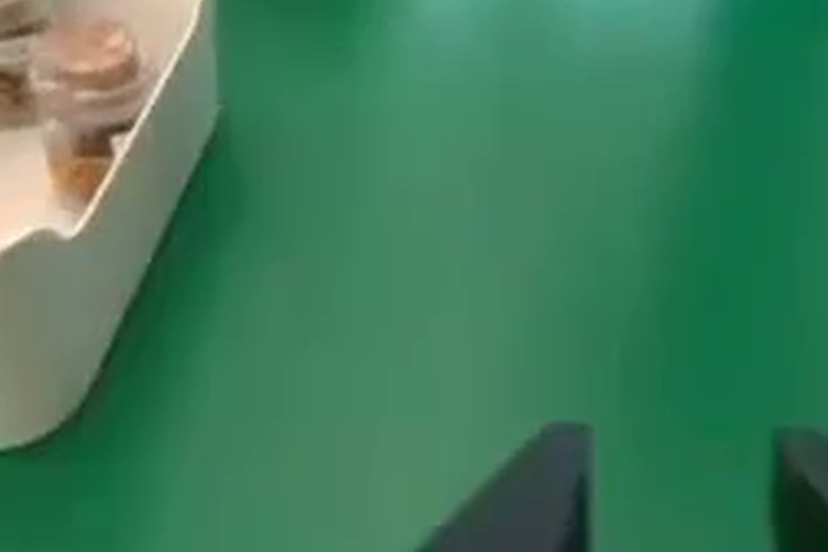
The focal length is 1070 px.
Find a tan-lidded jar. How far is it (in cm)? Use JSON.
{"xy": [90, 80], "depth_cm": 33.5}
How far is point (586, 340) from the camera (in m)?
0.364
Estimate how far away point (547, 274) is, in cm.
38.2
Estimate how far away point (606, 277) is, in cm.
38.4
